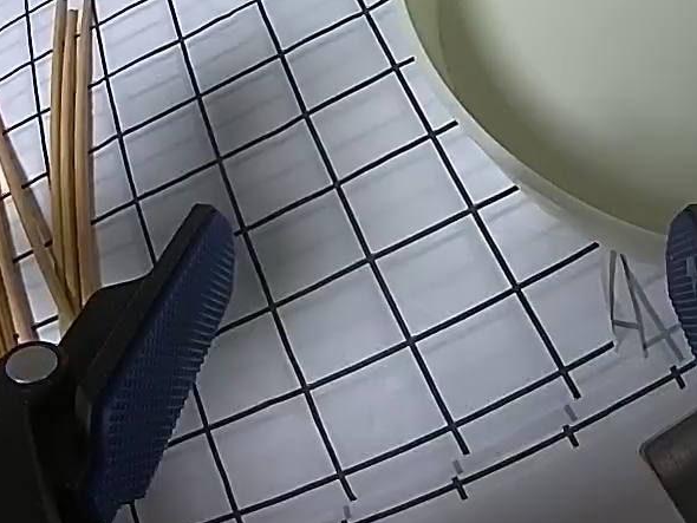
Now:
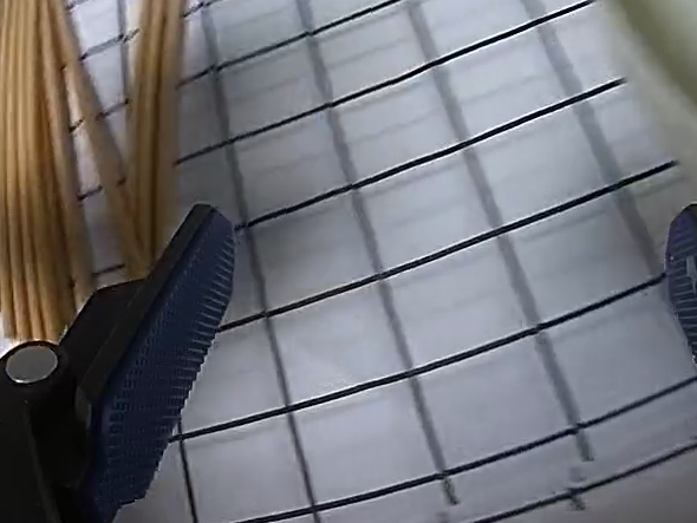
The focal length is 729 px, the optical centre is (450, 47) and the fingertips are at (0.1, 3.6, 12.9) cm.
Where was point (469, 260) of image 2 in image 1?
[343, 288]
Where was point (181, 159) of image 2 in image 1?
[97, 219]
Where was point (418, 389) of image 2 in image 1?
[313, 402]
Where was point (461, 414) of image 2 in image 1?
[352, 422]
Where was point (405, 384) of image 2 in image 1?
[303, 398]
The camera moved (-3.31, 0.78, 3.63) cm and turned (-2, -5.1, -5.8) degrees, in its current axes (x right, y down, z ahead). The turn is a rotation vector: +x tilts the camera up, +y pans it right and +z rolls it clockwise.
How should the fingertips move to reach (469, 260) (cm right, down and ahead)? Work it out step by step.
In image 1: (343, 288)
Lens distortion: too large to triangulate
Depth by eye ≈ 25.9 cm
Right of the camera ≈ 0.7 cm
Down from the camera ≈ 7.8 cm
From the fingertips = (right, down, depth) - fingertips = (0.7, 7.8, 25.9) - (0.1, 3.6, 12.9) = (0.6, 4.2, 13.0) cm
Between the fingers? no
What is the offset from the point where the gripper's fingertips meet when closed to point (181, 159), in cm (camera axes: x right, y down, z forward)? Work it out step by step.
In image 1: (97, 219)
Lens distortion: too large to triangulate
Depth by eye ≈ 30.0 cm
Right of the camera ≈ -11.7 cm
Down from the camera ≈ 4.9 cm
From the fingertips = (right, down, depth) - fingertips = (-11.7, 4.9, 30.0) - (0.1, 3.6, 12.9) = (-11.8, 1.3, 17.1) cm
Between the fingers? no
